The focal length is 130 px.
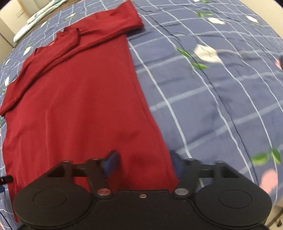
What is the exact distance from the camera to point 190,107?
167mm

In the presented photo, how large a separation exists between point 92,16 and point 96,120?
1.131ft

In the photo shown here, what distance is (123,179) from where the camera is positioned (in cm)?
13.7

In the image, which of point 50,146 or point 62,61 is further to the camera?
point 62,61

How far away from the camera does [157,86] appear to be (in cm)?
18.2

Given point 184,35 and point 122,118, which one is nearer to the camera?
point 122,118

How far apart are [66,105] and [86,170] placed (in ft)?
0.498

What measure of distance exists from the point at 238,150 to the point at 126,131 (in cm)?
14.9

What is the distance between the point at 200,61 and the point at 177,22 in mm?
134

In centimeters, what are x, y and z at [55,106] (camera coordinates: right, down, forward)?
(-15.1, -2.7, 19.1)

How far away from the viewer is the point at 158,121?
0.547 feet

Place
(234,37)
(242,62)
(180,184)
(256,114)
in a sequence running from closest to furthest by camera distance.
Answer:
(180,184), (256,114), (242,62), (234,37)

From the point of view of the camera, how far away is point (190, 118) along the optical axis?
0.162 m

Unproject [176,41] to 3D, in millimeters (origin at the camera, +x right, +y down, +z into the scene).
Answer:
(62, -152, 209)

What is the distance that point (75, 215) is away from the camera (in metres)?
0.038

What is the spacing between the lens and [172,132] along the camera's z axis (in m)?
0.160

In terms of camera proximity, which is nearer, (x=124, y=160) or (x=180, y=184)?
(x=180, y=184)

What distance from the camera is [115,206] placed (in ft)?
0.153

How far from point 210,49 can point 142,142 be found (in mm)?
204

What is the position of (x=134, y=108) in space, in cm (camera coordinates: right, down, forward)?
(-1.1, -1.8, 16.9)

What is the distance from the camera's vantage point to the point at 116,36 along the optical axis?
0.231 meters

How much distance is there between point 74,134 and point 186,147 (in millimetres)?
151

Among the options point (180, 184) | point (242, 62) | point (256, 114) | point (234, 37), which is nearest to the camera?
point (180, 184)
